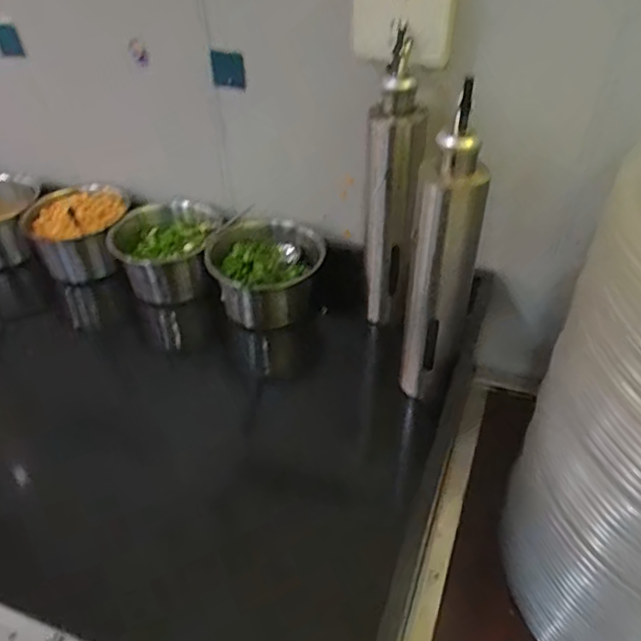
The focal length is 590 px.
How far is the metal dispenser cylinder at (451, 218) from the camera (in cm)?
51.8
